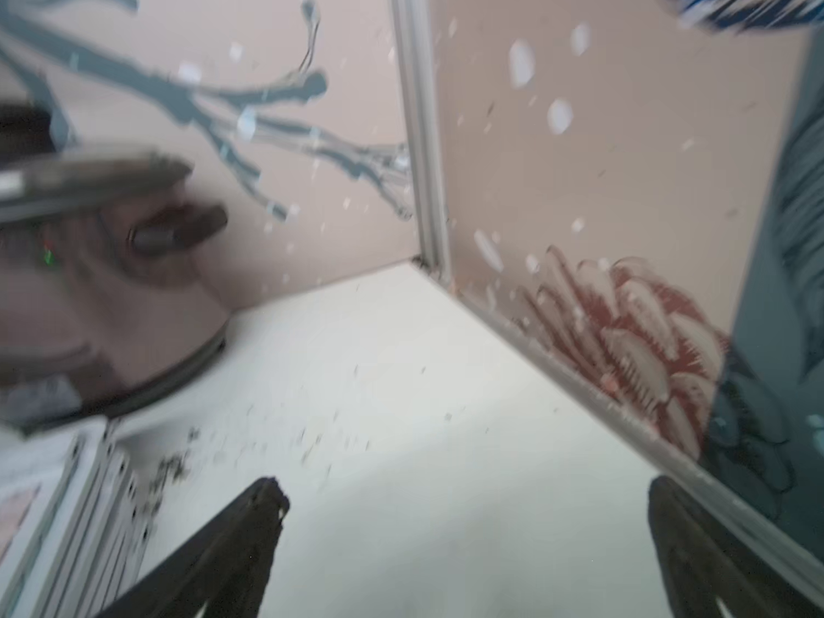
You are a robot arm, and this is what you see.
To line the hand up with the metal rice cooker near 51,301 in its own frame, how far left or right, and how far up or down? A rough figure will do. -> Move 0.28 metres left and 0.03 metres down.
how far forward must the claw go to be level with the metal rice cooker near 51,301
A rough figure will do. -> Approx. 0.15 metres.
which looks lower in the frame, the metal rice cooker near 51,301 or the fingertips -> In the frame, the fingertips appear lower than the metal rice cooker near 51,301.
